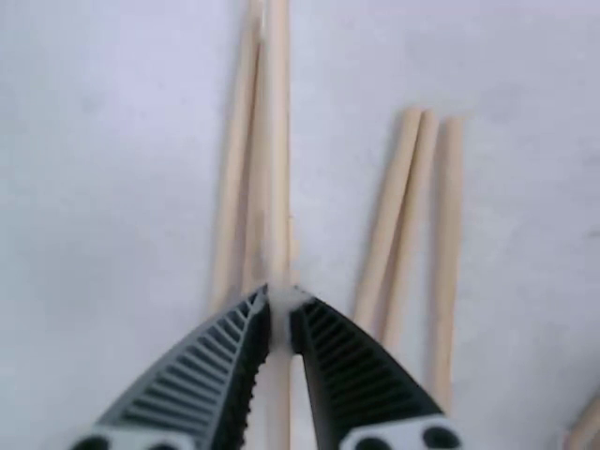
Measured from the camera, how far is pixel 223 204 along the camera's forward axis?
0.440 feet

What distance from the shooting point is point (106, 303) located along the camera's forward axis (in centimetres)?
14.6

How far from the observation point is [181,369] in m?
0.094

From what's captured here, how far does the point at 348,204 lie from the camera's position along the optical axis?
0.134 m

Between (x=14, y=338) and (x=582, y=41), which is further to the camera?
(x=14, y=338)

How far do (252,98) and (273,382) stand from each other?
92 millimetres

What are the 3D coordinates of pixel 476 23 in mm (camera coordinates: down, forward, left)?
(-56, 118, -49)

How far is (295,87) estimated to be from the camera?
0.124m

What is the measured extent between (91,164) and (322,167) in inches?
2.83

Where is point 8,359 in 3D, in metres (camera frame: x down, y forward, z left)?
(0.049, 0.154, 0.106)

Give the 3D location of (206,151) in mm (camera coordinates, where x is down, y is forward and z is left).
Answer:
(-23, 130, 29)

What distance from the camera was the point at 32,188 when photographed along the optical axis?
0.443ft

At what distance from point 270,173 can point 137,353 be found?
0.082 meters

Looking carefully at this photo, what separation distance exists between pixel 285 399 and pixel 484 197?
93 millimetres

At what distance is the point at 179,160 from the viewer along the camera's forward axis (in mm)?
131

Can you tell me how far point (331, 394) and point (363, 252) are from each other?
0.055m

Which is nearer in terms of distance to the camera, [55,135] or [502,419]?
[55,135]

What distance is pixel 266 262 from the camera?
0.136 meters

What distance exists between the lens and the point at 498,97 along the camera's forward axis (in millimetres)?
123

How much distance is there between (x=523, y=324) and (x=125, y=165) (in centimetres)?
14.1
